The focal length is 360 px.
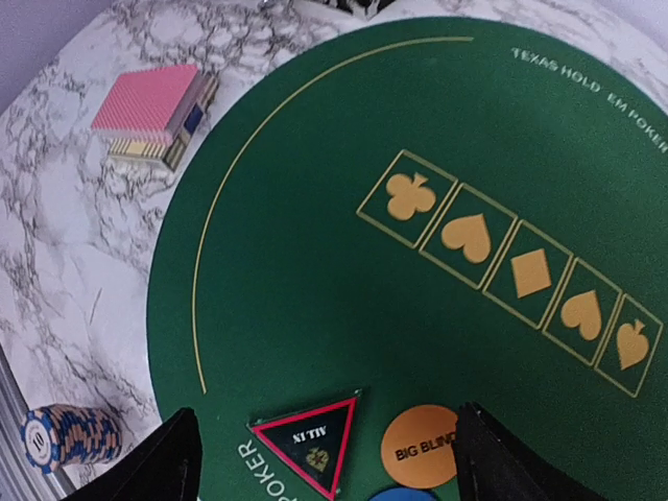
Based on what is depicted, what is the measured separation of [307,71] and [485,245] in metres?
0.192

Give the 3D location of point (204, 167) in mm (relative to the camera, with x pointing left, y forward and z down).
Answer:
(89, 251, -59)

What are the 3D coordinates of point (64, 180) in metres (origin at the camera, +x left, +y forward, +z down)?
(0.250, 0.278, -0.065)

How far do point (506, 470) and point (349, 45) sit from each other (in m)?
0.306

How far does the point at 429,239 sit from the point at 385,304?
0.047m

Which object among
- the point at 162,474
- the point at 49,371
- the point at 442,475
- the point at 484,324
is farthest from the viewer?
the point at 49,371

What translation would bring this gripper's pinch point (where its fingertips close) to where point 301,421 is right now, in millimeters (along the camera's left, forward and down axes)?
(14, 84, 41)

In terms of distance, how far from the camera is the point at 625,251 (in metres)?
0.187

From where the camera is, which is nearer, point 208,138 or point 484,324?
point 484,324

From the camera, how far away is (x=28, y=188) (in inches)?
11.30

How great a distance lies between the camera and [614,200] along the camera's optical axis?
199mm

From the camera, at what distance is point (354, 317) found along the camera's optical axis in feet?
0.660

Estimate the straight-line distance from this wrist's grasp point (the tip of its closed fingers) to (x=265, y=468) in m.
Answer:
0.118

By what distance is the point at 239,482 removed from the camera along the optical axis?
6.96 inches

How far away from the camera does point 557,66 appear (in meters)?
0.242

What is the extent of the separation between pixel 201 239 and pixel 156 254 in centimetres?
3.7

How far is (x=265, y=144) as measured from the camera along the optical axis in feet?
0.816

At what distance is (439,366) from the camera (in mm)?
185

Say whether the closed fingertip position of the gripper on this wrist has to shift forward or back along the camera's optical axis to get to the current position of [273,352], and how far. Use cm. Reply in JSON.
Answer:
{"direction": "forward", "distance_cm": 10.7}

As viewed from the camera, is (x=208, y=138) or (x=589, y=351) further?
(x=208, y=138)

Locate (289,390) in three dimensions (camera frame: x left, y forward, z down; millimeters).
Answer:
(20, 193, 81)

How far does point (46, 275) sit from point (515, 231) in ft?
1.194

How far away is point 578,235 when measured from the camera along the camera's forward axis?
196mm

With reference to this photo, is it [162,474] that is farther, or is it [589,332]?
[589,332]

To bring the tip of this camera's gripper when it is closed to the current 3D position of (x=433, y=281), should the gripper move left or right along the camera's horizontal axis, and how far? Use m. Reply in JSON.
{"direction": "right", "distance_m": 0.061}

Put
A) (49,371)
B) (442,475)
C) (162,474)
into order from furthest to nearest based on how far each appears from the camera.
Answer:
(49,371), (442,475), (162,474)

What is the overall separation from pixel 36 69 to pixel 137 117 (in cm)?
37.2
